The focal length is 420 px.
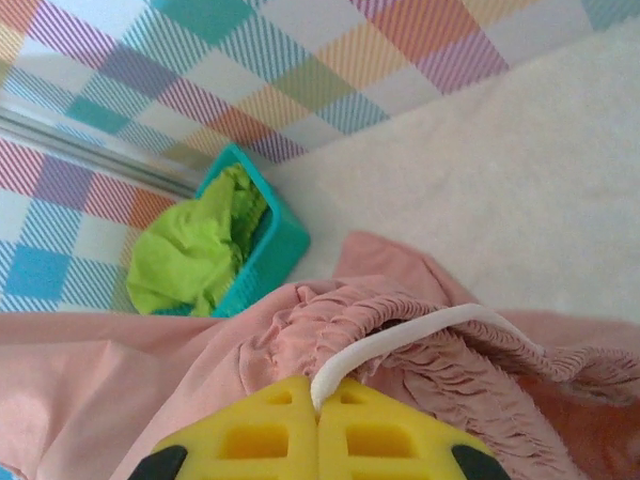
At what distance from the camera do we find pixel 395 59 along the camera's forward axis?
0.52m

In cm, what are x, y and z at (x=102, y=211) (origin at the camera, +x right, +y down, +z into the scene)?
(-43.2, -5.7, 81.8)

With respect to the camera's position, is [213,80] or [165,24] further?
[213,80]

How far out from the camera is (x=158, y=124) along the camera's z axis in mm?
710

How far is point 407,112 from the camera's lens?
1.988 ft

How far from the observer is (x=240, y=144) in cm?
75.2

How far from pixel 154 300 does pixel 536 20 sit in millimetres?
722

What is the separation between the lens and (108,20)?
495 mm

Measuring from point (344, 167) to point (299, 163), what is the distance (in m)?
0.12

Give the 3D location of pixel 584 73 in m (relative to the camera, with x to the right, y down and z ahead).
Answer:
(0.278, -0.175, 0.443)

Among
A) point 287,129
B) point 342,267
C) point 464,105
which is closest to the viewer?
point 464,105

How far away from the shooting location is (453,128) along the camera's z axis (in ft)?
1.78

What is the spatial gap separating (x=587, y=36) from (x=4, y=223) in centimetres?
88.0

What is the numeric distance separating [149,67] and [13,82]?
0.24 meters

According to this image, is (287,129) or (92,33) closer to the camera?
(92,33)

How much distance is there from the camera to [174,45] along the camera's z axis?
52.5 cm

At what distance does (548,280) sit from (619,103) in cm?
18.6

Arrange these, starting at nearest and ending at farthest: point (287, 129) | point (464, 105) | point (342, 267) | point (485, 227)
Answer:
point (485, 227) < point (464, 105) < point (342, 267) < point (287, 129)

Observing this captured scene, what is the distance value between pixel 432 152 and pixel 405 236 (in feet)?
0.39

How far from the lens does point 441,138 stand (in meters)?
0.55

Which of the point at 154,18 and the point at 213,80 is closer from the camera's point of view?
the point at 154,18

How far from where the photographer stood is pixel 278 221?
580 mm

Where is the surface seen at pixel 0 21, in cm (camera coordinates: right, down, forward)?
(-39.8, -27.2, 51.1)
